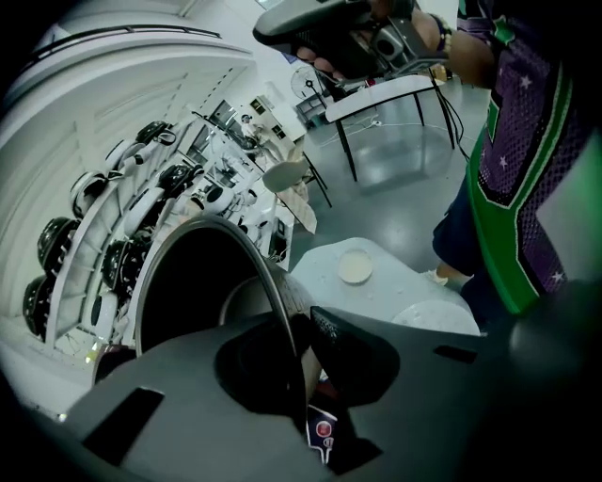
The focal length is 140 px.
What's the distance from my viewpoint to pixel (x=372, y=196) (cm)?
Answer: around 137.3 centimeters
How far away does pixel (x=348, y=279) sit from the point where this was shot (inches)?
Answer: around 14.3 inches
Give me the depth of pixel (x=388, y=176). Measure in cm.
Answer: around 134.8 centimeters
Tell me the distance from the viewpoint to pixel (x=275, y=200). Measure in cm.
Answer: around 168.8 centimeters
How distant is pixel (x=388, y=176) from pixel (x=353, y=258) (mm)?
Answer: around 1462 millimeters
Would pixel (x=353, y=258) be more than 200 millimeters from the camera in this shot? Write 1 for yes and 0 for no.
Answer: 1
